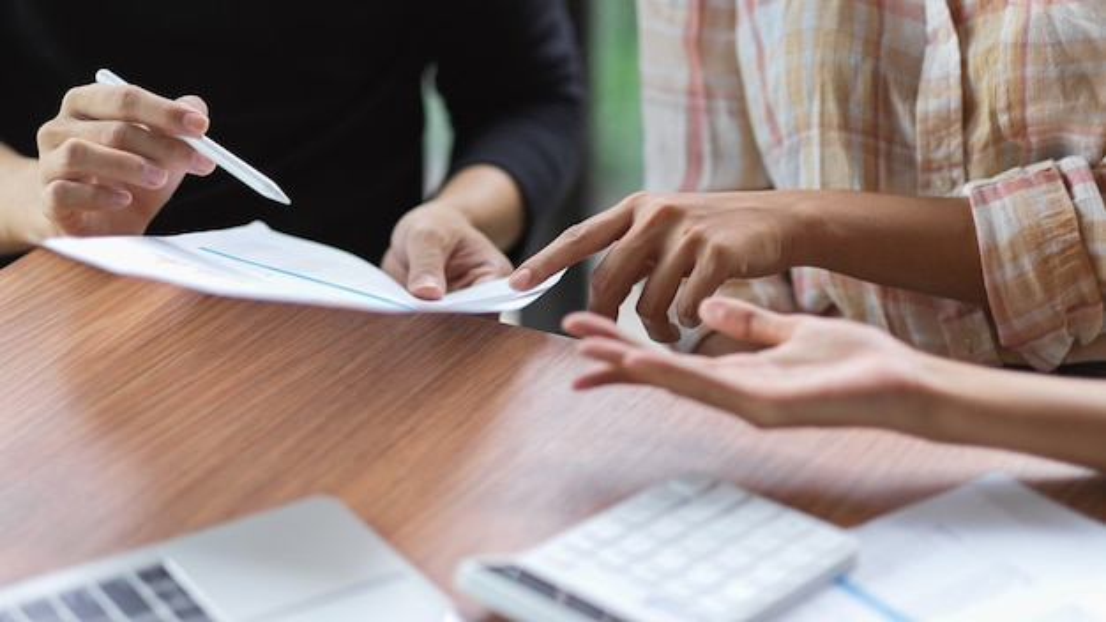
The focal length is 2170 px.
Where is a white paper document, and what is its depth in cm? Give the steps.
Pixel: (278, 271)
Edges: (45, 242), (536, 299)
Span in pixels = sqrt((536 - 45)^2 + (299 - 242)^2) = 494 px
Actual span: about 27.0 cm
Distance = focal length * actual span / span in pixels = 2170 * 27.0 / 494 = 118.6 cm
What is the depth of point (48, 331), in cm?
113.3
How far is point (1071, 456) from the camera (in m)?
0.971
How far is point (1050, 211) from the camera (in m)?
1.227
